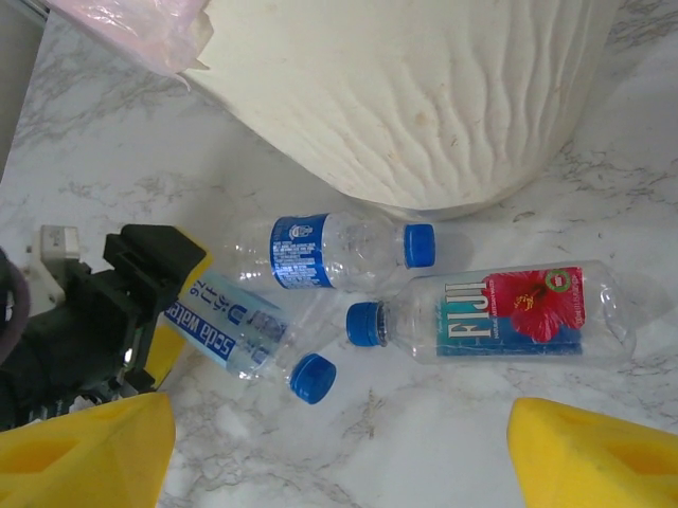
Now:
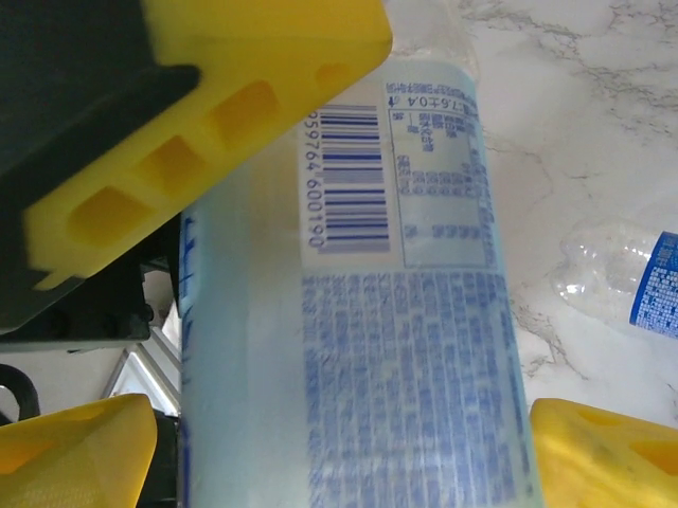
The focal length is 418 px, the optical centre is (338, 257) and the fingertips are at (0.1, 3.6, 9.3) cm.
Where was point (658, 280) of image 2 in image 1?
[278, 250]
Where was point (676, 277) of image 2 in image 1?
[287, 245]
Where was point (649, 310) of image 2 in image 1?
[282, 273]
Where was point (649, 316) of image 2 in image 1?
[285, 277]
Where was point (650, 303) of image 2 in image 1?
[280, 268]
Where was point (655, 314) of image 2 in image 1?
[286, 275]
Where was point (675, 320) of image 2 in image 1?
[297, 274]
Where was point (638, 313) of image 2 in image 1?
[279, 278]
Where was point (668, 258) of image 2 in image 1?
[280, 233]
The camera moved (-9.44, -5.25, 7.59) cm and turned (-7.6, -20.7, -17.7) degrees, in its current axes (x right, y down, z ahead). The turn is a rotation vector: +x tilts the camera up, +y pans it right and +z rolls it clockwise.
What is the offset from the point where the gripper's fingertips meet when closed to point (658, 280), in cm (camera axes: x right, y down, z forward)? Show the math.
Match in image 1: (278, 250)
Lens distortion: small
With the camera's turn undone = (278, 250) rotated by (7.6, 20.7, 17.7) degrees = (443, 199)
Disparity in x = 443 − 658 = -215 px
Pixels from centre = 443 − 338 = 105 px
Depth = (focal length × move right − pixels from centre × move ahead) ÷ disparity = (418 × (-9.44) − 105 × 7.59) ÷ (-215) = (-3945.92 − 796.95) ÷ (-215) = -4742.87 ÷ (-215) = 22.1 cm
Right of the camera ≈ 17.1 cm
Down from the camera ≈ 1.3 cm
From the fingertips = (right, down, depth) − fingertips = (17.1, 1.3, 22.1) − (0.1, 3.6, 9.3) = (17.0, -2.3, 12.8) cm
Is that point where the fingertips would close? no
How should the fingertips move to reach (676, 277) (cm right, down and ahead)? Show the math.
Match in image 1: (287, 245)
Lens distortion: small
With the camera's turn undone = (287, 245) rotated by (7.6, 20.7, 17.7) degrees = (454, 197)
Disparity in x = 454 − 676 = -222 px
Pixels from centre = 454 − 338 = 116 px
Depth = (focal length × move right − pixels from centre × move ahead) ÷ disparity = (418 × (-9.44) − 116 × 7.59) ÷ (-222) = (-3945.92 − 880.44) ÷ (-222) = -4826.36 ÷ (-222) = 21.7 cm
Right of the camera ≈ 17.7 cm
Down from the camera ≈ 1.1 cm
From the fingertips = (right, down, depth) − fingertips = (17.7, 1.1, 21.7) − (0.1, 3.6, 9.3) = (17.6, -2.5, 12.4) cm
Is that point where the fingertips would close? no
